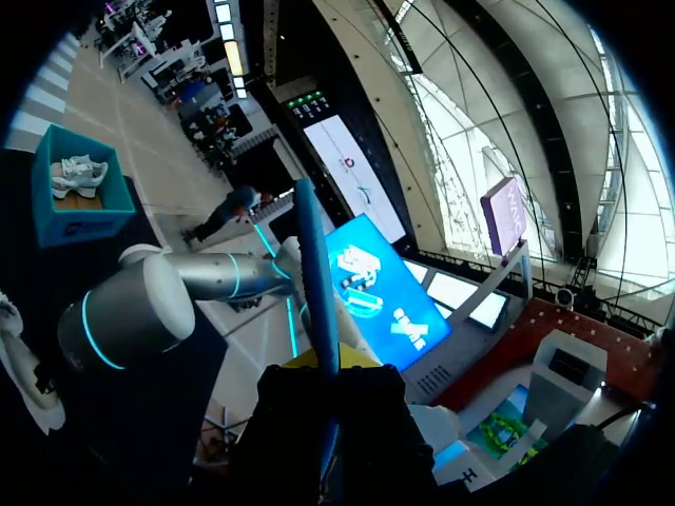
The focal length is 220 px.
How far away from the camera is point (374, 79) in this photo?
14.178 ft

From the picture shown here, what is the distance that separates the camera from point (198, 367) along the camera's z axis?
24.37 inches

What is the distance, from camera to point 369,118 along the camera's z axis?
5206 millimetres

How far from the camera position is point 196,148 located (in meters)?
4.936

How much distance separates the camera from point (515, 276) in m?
3.063

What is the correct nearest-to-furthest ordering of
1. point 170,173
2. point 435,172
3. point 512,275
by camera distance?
1. point 170,173
2. point 512,275
3. point 435,172

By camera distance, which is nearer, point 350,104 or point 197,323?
point 197,323

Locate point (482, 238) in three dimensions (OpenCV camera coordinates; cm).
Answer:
(353.3, -47.1, 451.7)

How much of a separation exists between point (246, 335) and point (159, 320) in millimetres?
2944

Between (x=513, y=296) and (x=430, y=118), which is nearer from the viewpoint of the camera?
(x=513, y=296)

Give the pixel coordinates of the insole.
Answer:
[313, 265]

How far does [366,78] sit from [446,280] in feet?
16.973

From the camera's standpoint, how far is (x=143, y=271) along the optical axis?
5.76 inches

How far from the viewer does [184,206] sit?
2936mm

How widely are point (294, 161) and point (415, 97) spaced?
4.003 m

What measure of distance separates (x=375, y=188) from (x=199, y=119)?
577.1cm

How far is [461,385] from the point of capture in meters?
1.824

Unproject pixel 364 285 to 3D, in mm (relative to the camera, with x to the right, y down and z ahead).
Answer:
(187, 173, 1431)
